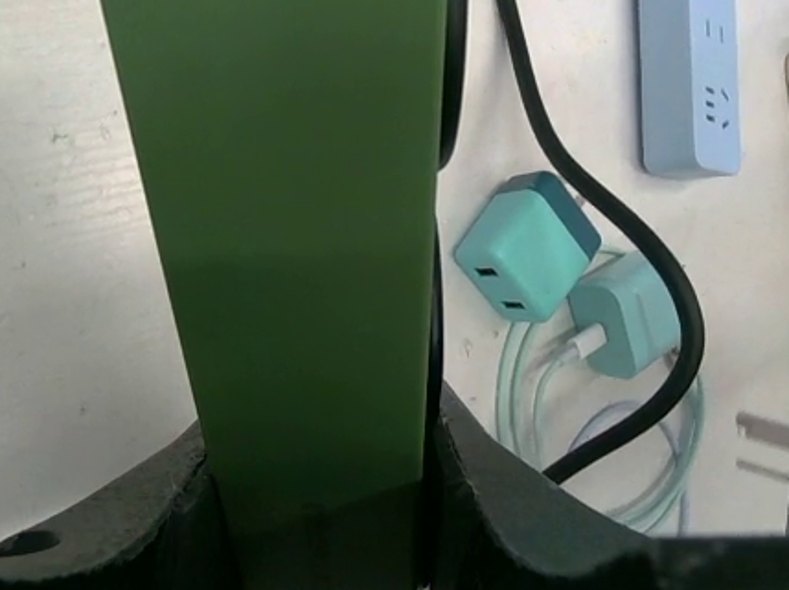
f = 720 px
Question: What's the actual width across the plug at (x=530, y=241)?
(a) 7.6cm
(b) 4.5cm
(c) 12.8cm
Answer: (b) 4.5cm

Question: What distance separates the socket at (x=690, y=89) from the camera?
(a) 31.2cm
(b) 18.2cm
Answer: (a) 31.2cm

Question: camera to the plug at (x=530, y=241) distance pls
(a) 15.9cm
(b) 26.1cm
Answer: (b) 26.1cm

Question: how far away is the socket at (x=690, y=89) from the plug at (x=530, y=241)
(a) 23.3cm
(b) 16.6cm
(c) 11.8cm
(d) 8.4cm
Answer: (c) 11.8cm

